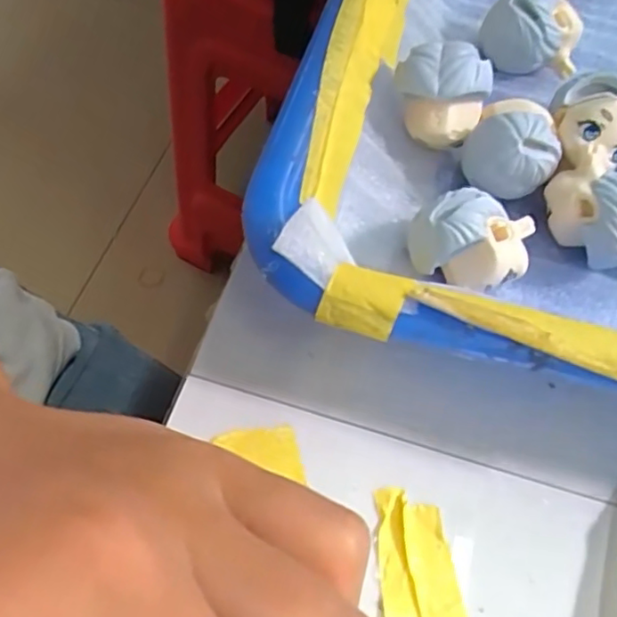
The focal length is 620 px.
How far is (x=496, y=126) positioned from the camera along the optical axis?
14.9cm

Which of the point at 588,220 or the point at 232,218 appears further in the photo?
the point at 232,218

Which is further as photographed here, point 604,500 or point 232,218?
point 232,218

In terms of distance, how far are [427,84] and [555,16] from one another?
55mm

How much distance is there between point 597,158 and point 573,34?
0.163 feet

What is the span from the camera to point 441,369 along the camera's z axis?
13.0 cm

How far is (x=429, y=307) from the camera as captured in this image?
0.121m

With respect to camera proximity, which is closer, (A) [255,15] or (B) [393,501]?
(B) [393,501]

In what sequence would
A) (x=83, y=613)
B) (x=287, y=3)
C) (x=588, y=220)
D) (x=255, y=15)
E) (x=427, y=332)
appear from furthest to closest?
(x=287, y=3)
(x=255, y=15)
(x=588, y=220)
(x=427, y=332)
(x=83, y=613)

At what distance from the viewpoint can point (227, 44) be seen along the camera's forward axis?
0.607 m

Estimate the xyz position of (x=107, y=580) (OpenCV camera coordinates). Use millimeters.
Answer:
(-25, 34, 81)

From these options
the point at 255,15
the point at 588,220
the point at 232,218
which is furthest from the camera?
the point at 232,218

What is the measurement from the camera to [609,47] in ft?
0.635

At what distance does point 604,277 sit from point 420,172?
0.180 ft

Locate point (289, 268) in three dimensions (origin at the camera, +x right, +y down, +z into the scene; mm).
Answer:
(-4, -8, 124)

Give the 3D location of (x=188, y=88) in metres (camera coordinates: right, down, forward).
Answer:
(-0.131, -0.243, 0.695)

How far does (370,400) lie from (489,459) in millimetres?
30

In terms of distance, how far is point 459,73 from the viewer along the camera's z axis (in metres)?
0.146

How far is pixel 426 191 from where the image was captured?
165 millimetres

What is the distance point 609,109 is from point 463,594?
0.119 m

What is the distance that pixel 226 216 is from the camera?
86.7cm

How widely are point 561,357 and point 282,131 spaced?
78 millimetres

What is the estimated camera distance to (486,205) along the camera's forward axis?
0.448 feet
